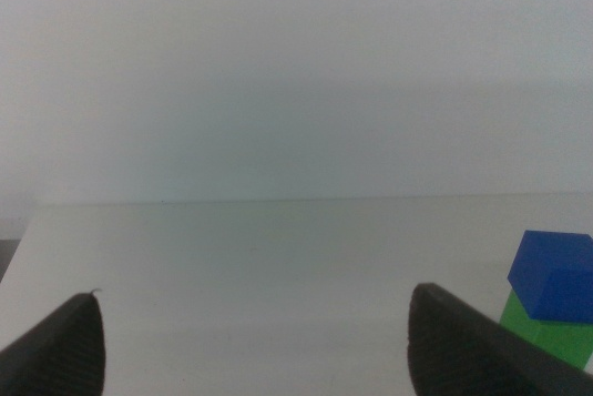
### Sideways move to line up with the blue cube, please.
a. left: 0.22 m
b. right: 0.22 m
b.

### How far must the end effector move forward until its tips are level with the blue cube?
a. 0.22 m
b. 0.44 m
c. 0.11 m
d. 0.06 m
a.

